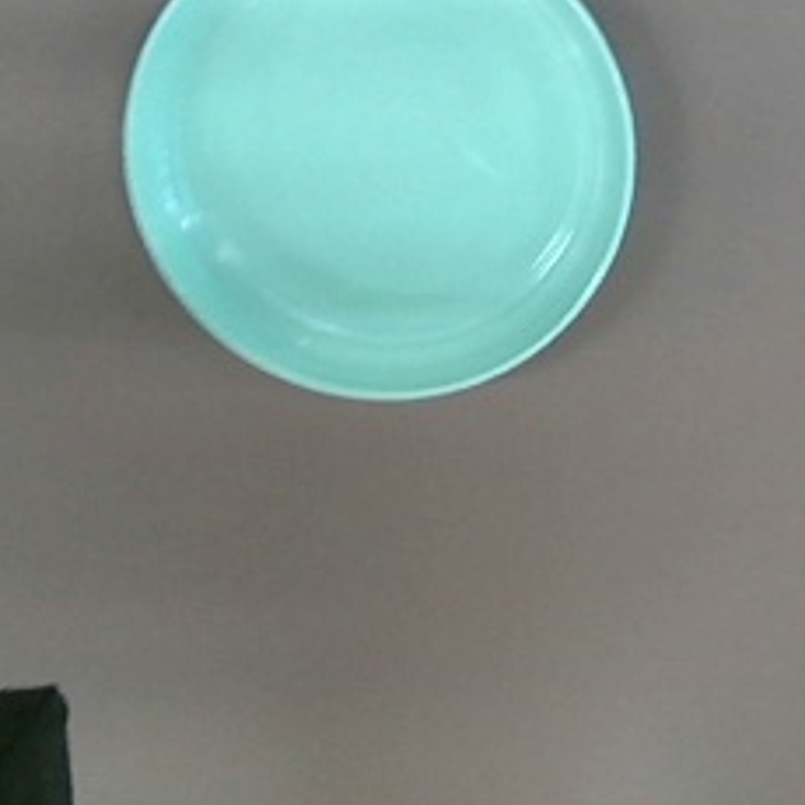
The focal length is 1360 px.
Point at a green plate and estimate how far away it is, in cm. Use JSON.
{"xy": [383, 127], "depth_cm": 54.6}
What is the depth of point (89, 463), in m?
0.592
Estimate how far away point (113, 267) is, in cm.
56.8
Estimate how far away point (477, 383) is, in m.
0.576
